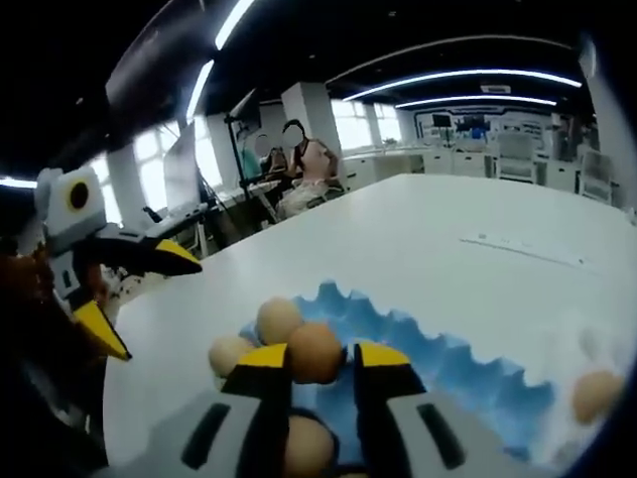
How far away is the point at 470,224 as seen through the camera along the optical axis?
1.062 ft

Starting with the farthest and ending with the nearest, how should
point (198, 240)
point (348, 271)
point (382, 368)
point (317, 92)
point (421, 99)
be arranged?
point (421, 99) > point (317, 92) > point (198, 240) > point (348, 271) > point (382, 368)

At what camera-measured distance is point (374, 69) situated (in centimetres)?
331.3

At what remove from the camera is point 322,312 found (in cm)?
20.1

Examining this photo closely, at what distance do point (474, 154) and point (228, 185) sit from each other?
14.137 feet

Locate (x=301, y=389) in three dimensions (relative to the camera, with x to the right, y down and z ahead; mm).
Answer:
(-11, 91, 104)

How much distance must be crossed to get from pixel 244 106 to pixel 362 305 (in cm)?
179.4

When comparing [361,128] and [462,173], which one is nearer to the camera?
[462,173]

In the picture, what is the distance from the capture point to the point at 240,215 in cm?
197.1

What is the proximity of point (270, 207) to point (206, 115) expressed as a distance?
3294 millimetres

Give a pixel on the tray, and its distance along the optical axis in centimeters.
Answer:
(451,364), 10.1 centimeters

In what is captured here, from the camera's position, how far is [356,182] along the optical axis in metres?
3.291

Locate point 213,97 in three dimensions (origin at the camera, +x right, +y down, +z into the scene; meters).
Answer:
(-2.066, -2.786, 3.073)

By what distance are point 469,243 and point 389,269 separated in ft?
0.475

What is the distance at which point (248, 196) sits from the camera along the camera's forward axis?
5.755 feet

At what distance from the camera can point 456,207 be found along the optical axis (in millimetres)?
417

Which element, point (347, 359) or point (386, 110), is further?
point (386, 110)

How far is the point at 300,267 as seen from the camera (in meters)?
0.332
